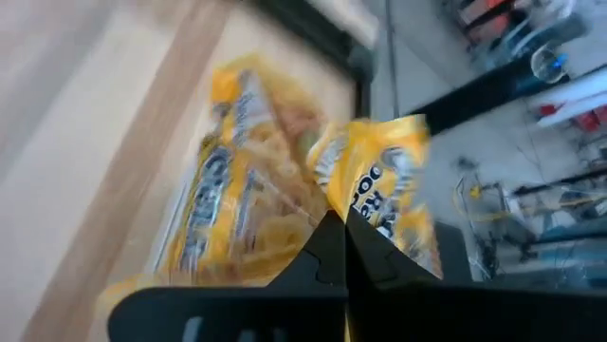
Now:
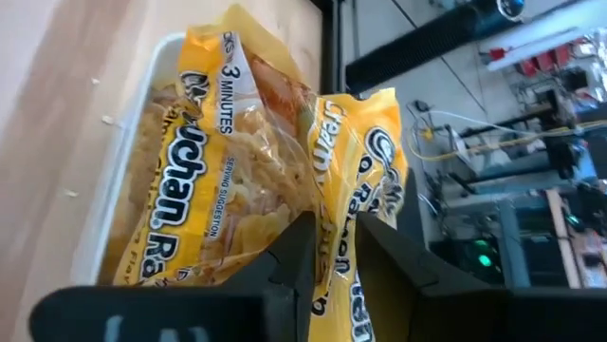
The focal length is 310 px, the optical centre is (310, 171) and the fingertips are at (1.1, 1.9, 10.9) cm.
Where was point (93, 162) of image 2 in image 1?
[155, 216]
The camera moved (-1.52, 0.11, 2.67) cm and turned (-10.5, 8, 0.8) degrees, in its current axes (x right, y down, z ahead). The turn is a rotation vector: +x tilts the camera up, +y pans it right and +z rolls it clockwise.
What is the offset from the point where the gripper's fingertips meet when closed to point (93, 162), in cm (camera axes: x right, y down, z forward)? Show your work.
In image 1: (155, 216)
Lens distortion: small
Without the rotation = (155, 216) rotated by (10.5, -8, -0.8) degrees = (99, 163)
Disparity in x = 99 − 93 = 6 px, too small to triangulate
Depth by eye ≈ 17.1 cm
Right of the camera = (x − centre x) × depth / focal length = (93 − 310) × 17.1 / 310 = -12.0 cm
Down from the camera = (y − centre y) × depth / focal length = (162 − 171) × 17.1 / 310 = -0.5 cm
Offset = (right, down, depth) − fingertips = (-12.0, -0.5, 17.1) − (1.1, 1.9, 10.9) = (-13.1, -2.4, 6.2) cm
Would closing now pinch that exact spot? no
